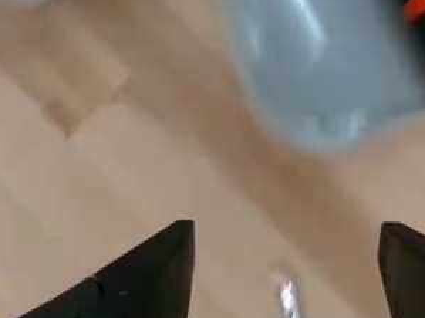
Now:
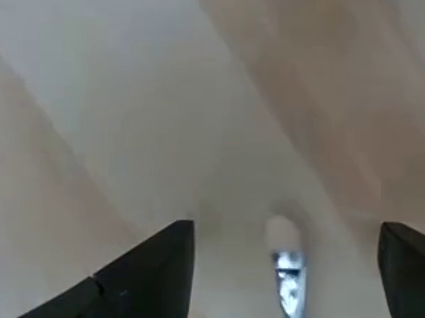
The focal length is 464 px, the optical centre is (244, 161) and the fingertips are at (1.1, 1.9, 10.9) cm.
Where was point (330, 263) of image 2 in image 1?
[310, 292]
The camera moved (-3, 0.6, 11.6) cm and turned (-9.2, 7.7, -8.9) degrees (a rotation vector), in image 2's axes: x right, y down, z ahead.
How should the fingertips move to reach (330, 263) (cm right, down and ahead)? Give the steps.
Match in image 1: (310, 292)
Lens distortion: small
Corrected for the turn = (310, 292) rotated by (9.2, -7.7, 8.9) degrees = (232, 217)
Parallax in x = 232 − 330 = -98 px
Pixels from centre = 232 − 244 = -12 px
Depth = (focal length × move right − pixels from centre × move ahead) ÷ parallax = (464 × (-3) − (-12) × 11.6) ÷ (-98) = (-1392 − (-139.2)) ÷ (-98) = -1252.8 ÷ (-98) = 12.8 cm
Right of the camera = (x − centre x) × depth ÷ focal length = (330 − 244) × 12.8 ÷ 464 = 2.4 cm
Down from the camera = (y − centre y) × depth ÷ focal length = (263 − 161) × 12.8 ÷ 464 = 2.8 cm
Offset = (right, down, depth) − fingertips = (2.4, 2.8, 12.8) − (1.1, 1.9, 10.9) = (1.3, 0.9, 1.9) cm
If I closed now, would that point be between the fingertips? maybe
